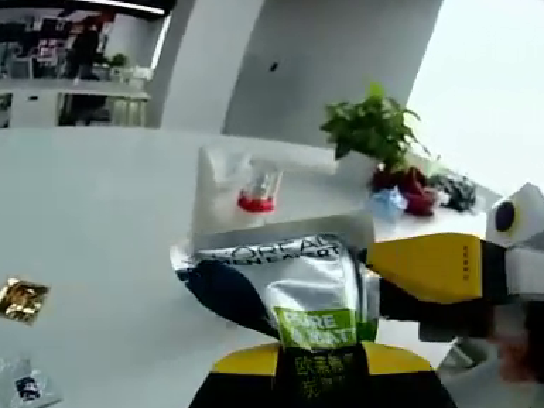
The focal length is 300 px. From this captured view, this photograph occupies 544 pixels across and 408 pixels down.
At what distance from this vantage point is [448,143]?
1.984 meters

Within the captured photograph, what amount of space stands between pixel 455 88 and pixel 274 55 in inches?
81.60

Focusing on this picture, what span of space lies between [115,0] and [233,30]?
12.165ft

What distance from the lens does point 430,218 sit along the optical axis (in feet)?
3.086

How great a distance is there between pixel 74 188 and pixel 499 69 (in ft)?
8.405

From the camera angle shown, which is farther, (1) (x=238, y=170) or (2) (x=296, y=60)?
(2) (x=296, y=60)

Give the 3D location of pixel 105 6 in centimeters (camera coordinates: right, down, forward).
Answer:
(-325.0, -365.7, 401.5)

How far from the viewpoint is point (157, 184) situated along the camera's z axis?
0.623 m

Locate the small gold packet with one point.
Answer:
(20, 297)

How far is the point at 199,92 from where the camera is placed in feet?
8.892

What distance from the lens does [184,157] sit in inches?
33.28

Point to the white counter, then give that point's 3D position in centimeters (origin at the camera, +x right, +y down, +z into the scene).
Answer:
(85, 237), at (-27.9, 4.5, 37.9)

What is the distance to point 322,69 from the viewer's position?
2.767m

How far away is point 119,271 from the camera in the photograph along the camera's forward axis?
0.341m

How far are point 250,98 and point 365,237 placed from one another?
11.785ft

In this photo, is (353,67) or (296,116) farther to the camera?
(296,116)

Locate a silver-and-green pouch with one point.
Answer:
(317, 336)

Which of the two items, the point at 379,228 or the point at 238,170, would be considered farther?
the point at 379,228

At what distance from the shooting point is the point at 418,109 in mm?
2139

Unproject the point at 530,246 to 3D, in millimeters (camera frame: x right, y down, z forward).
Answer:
(165, 26, 138)
